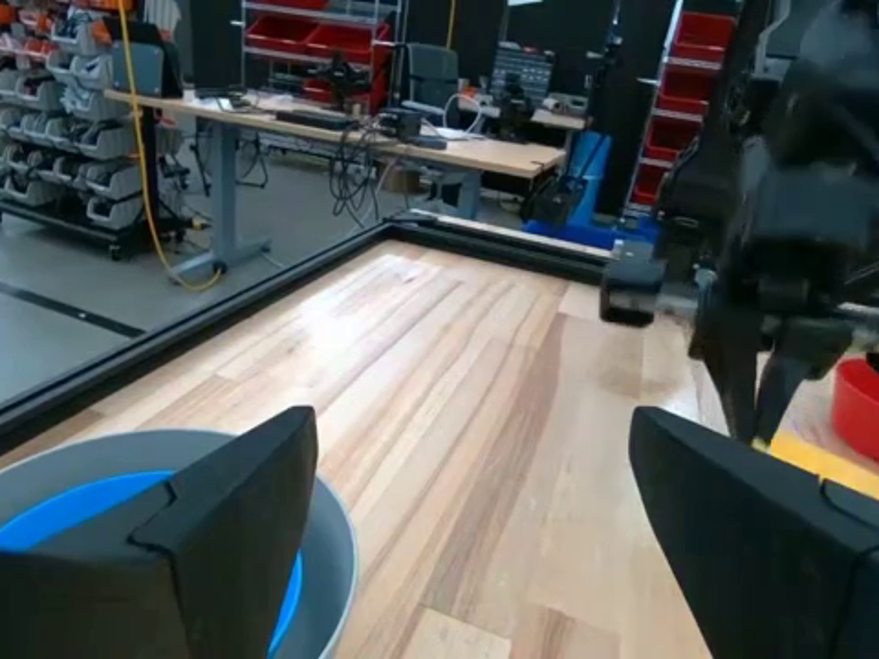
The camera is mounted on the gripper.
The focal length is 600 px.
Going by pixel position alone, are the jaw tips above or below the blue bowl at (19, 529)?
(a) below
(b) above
(b)
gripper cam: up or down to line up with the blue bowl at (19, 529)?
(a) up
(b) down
(b)
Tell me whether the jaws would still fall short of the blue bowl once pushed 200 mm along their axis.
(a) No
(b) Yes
(a)
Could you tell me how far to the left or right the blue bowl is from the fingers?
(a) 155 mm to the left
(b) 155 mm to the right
(a)
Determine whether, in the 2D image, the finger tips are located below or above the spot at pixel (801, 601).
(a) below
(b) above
(b)
